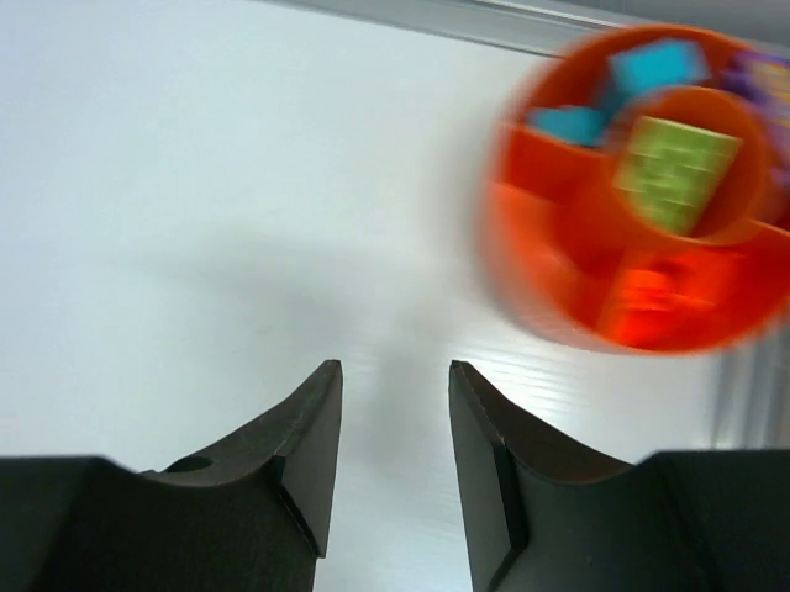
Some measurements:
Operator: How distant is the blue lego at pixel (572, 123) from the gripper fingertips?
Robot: around 16.7 cm
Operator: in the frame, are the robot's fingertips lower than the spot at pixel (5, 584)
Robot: no
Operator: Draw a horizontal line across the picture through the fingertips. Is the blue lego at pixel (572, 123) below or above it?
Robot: above
